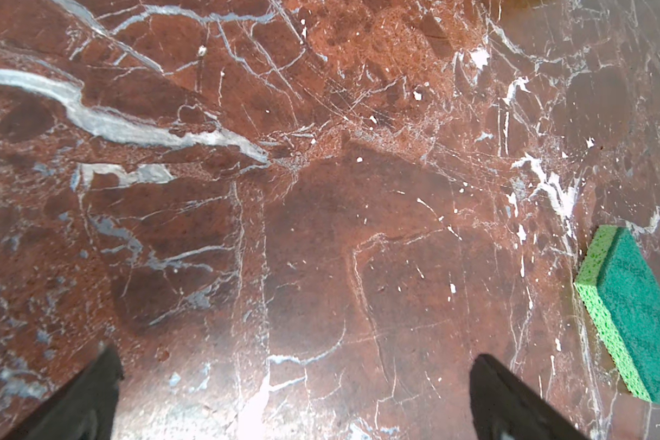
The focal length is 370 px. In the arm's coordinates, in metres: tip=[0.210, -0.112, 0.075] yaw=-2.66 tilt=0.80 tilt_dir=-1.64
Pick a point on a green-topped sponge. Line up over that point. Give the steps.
Green-topped sponge: pixel (618, 288)
Going straight down, the gripper lands at: (210, 328)
Error right in the image: about 0.316 m
Error up in the image: about 0.000 m
Image right, in the arm's axes = (cos(yaw), sin(yaw)) = (cos(-2.66), sin(-2.66)) = (-0.886, -0.463)
Image up, in the arm's axes = (-sin(yaw), cos(yaw)) = (0.463, -0.886)
Move = error right * image right + error up * image up = 0.316 * (-0.886, -0.463) + 0.000 * (0.463, -0.886) = (-0.280, -0.146) m
Goal = tip + move = (0.210, -0.112) + (-0.280, -0.146) = (-0.070, -0.258) m
Length of the move = sqrt((-0.280)^2 + (-0.146)^2) = 0.316 m
Lined up to begin with (within 0.02 m)? 0.316 >= 0.02, so no
